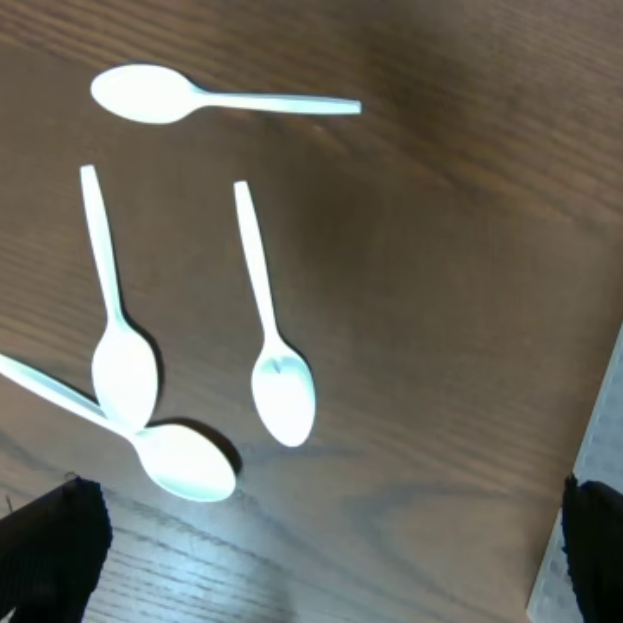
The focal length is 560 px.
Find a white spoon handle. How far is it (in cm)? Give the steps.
Pixel: (89, 180)
Edge pixels: (87, 165), (115, 320)
Size in pixels = √((115 - 87)² + (320 - 165)²) = 158 px
Real size ≈ 10.1 cm
Distance from the camera = focal length × real size / size in pixels = 560 × 10.1 / 158 = 35.8 cm
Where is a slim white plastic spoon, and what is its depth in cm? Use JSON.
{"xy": [284, 398], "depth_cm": 34.7}
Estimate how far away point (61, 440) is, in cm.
33.7
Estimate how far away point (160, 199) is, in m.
0.357
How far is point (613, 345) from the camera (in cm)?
37.4
